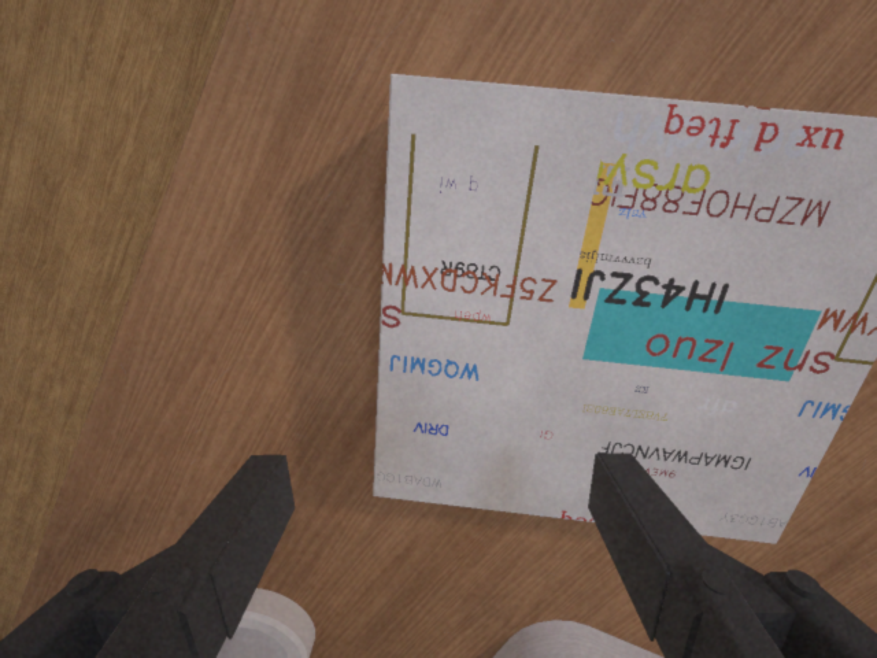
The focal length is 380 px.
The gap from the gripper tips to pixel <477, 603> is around 24.4 centimetres.
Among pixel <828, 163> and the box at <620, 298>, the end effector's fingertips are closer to the box at <620, 298>.
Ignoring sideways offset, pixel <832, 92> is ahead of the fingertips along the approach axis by 10.3 centimetres.
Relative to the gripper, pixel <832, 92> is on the right.
